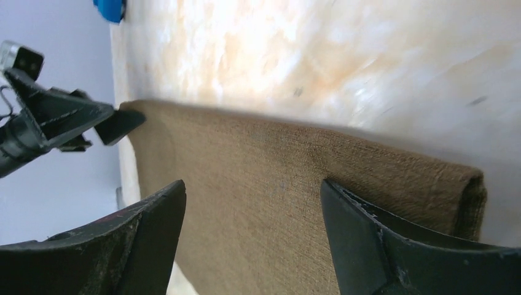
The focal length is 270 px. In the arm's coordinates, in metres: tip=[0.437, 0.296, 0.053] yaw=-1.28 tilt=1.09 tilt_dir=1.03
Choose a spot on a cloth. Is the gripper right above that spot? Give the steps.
Cloth: pixel (276, 153)
Going straight down, the gripper lands at: (291, 177)
Offset right in the image ≈ -0.015 m
Offset up in the image ≈ 0.013 m
Image right, in the arm's axes = (cos(yaw), sin(yaw)) = (cos(-1.28), sin(-1.28)) = (0.287, -0.958)
Image up, in the arm's axes = (-sin(yaw), cos(yaw)) = (0.958, 0.287)
Move = offset right · image right + offset up · image up = -0.015 · (0.287, -0.958) + 0.013 · (0.958, 0.287) = (0.008, 0.018) m
Goal = tip + move = (0.437, 0.296) + (0.008, 0.018) = (0.445, 0.314) m
Length of the move = √(0.008² + 0.018²) = 0.01970 m
Lined up (within 0.02 m)? 0.01970 < 0.02, so yes
